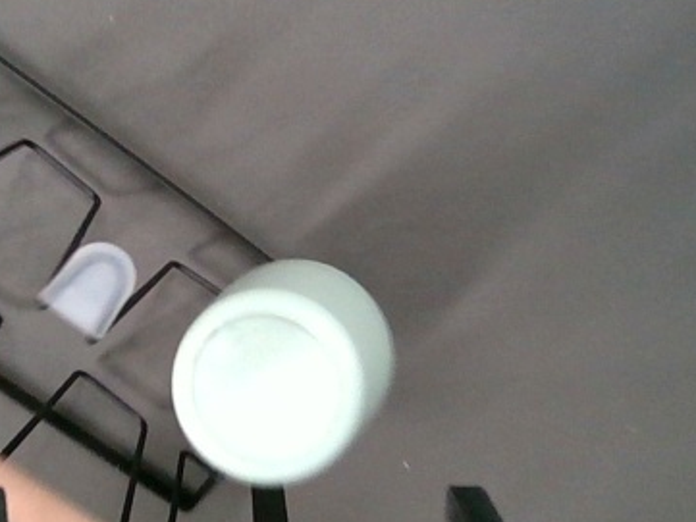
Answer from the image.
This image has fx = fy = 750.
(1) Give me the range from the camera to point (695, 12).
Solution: Around 37 cm.
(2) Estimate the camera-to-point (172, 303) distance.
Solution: Around 36 cm.
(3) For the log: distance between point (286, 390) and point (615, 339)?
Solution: Around 26 cm.
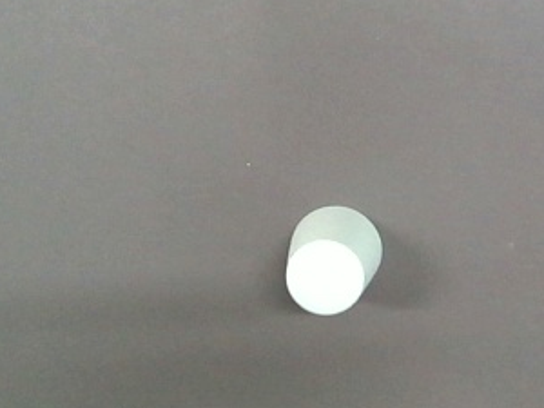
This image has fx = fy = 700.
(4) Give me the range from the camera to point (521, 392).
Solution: Around 58 cm.
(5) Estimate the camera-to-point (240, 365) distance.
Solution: Around 62 cm.
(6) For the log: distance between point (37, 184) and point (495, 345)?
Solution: Around 41 cm.
